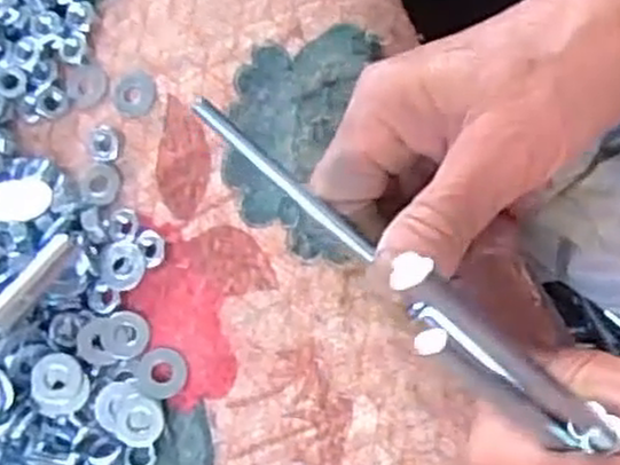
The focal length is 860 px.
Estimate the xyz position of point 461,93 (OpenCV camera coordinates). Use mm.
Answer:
(45, -41, 252)

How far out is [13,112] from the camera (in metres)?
0.363

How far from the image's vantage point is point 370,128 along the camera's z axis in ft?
0.868

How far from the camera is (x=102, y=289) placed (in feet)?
1.111

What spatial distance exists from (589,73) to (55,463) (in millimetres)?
230

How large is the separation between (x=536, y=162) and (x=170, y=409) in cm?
16.6

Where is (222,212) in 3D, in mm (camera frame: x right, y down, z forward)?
(-34, -8, 339)

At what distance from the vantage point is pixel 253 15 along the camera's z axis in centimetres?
34.8

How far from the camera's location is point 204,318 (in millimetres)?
331

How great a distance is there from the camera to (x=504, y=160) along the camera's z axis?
24.7 cm

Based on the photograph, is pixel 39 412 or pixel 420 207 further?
pixel 39 412

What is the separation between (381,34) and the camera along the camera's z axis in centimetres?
35.0

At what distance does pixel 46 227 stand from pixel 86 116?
0.168ft

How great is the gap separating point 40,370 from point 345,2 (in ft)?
0.617

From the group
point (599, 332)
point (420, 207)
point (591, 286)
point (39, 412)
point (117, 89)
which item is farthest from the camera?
point (599, 332)

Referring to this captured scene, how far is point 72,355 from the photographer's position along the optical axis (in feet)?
1.074

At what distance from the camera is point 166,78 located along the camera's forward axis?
355 mm

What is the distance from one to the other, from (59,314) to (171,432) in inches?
2.49

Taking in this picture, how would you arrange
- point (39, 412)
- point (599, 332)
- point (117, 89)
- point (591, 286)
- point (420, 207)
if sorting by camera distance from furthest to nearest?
point (599, 332) > point (591, 286) > point (117, 89) > point (39, 412) > point (420, 207)

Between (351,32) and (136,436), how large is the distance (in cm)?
17.8

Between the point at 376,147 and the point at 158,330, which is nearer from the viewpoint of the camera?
the point at 376,147

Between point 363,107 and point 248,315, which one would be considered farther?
point 248,315

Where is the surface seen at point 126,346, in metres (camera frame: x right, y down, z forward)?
(-0.071, 0.044, 0.331)
